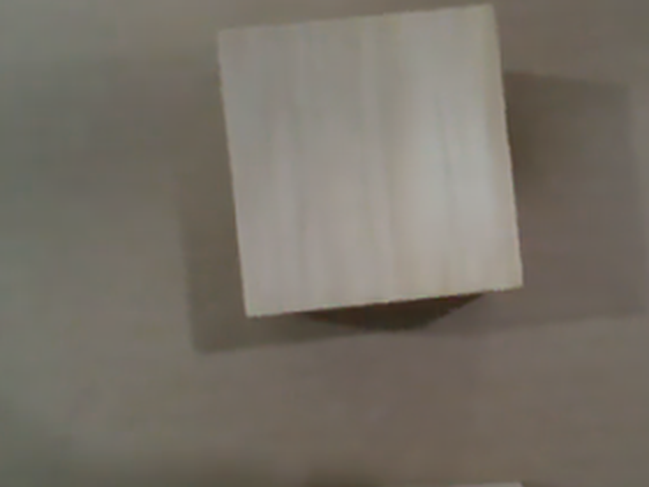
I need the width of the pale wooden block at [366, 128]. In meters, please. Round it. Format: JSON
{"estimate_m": 0.06}

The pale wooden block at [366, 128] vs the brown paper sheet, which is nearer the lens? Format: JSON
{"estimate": "pale wooden block"}

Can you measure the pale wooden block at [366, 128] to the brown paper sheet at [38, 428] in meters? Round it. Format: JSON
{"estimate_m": 0.13}

